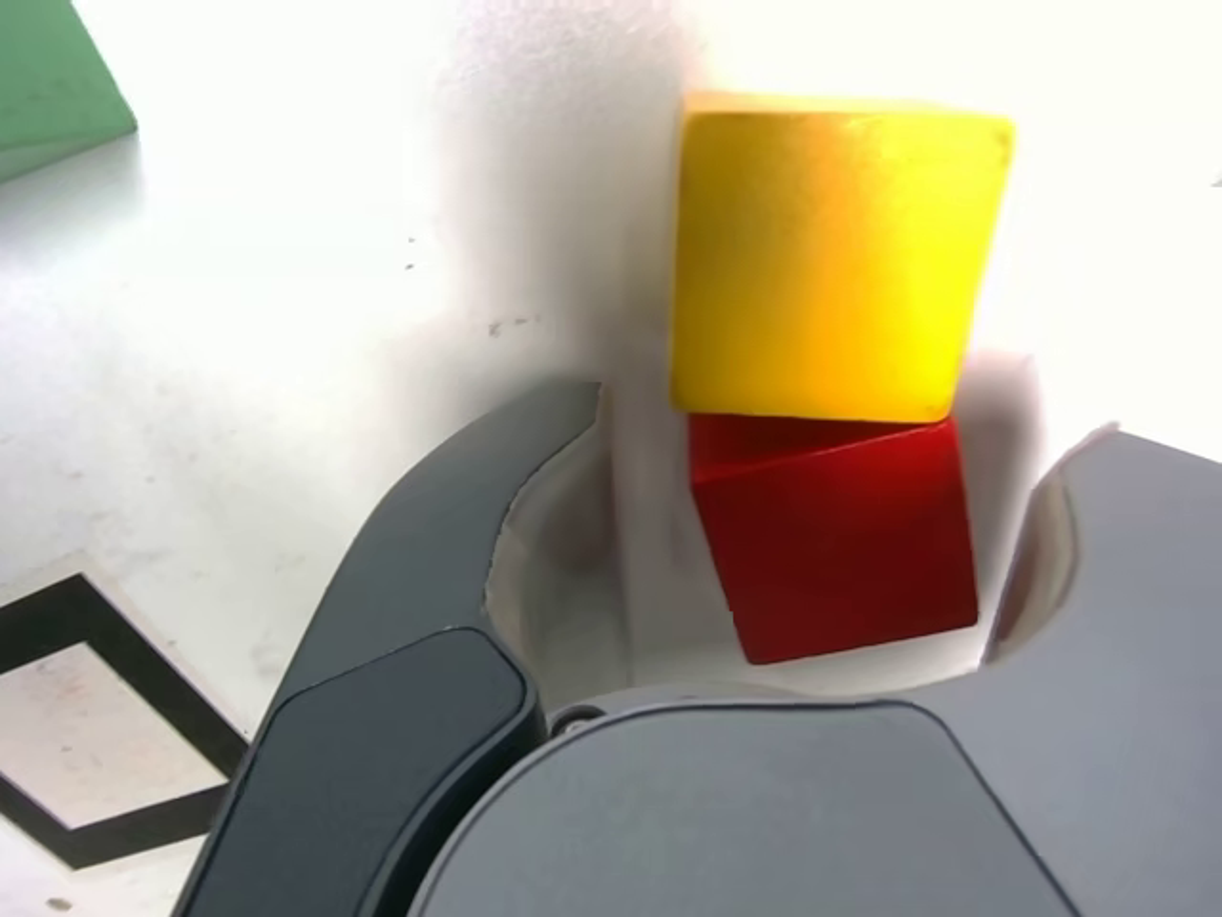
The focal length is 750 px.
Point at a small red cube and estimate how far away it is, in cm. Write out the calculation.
Position in the image: (839, 537)
Edge pixels: (709, 541), (967, 511)
Size in the image = sqrt((967 - 709)**2 + (541 - 511)**2) = 260 px
Actual size ~ 3.9 cm
Distance from the camera = focal length * actual size / size in the image = 750 * 3.9 / 260 = 11.2 cm
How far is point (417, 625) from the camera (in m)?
0.077
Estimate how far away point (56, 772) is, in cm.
23.1
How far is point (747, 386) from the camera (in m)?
0.107
